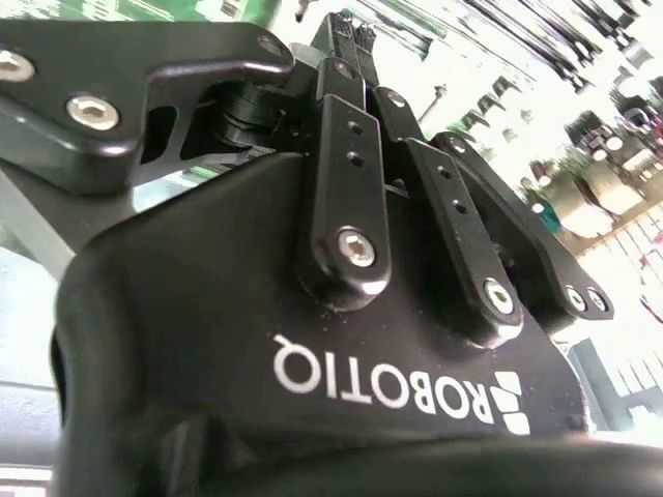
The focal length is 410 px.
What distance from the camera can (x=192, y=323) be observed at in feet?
0.197

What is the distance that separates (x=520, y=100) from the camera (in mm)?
190

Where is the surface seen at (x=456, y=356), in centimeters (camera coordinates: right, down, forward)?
(2.4, 2.1, 7.8)

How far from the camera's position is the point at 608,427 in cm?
19.5

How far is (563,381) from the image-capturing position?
0.086 m

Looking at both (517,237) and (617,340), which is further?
(617,340)

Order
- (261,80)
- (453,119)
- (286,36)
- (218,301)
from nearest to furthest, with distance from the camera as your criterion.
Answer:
(218,301) < (261,80) < (286,36) < (453,119)

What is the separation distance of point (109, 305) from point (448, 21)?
16.5 cm

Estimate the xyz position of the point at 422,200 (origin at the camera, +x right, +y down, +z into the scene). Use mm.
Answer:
(23, -12, 102)

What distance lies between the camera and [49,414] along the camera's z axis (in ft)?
0.435

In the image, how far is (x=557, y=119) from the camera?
8.01 inches

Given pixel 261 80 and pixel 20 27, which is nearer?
pixel 20 27

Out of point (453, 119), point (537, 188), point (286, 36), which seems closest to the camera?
point (286, 36)

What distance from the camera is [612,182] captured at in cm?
21.1

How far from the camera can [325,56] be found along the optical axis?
142 millimetres

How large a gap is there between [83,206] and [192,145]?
49 mm

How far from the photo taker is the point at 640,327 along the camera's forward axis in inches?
7.81

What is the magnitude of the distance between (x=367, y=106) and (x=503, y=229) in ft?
0.192

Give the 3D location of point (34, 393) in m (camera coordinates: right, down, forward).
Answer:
(-0.098, 0.049, 0.134)

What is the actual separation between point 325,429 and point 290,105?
9.3cm

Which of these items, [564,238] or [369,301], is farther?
[564,238]

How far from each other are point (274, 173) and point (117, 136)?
1.24 inches

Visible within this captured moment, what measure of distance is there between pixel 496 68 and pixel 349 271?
0.157 meters
